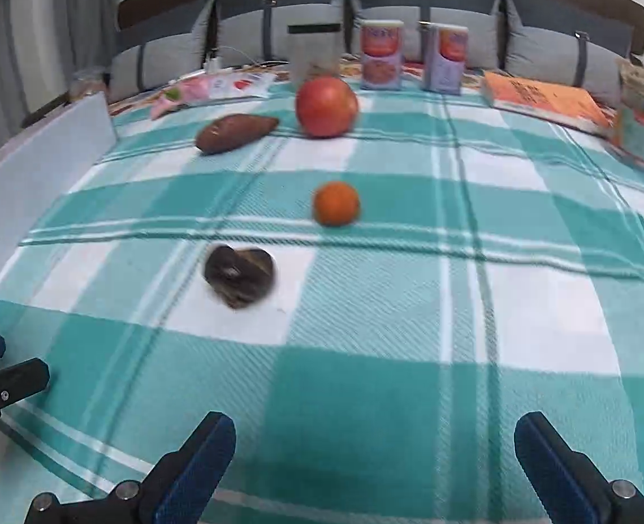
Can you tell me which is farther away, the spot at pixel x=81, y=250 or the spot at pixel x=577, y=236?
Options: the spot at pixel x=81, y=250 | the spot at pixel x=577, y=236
the spot at pixel x=81, y=250
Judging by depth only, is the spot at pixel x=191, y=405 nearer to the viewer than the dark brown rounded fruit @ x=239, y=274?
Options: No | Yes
Yes
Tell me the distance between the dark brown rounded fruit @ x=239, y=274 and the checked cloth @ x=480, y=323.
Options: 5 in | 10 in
5 in
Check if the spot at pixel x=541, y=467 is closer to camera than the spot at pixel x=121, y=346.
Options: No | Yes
Yes
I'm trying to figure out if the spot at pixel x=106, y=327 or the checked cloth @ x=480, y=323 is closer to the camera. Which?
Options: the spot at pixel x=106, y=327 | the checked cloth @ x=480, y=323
the checked cloth @ x=480, y=323
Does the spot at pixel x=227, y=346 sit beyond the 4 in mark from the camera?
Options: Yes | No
Yes
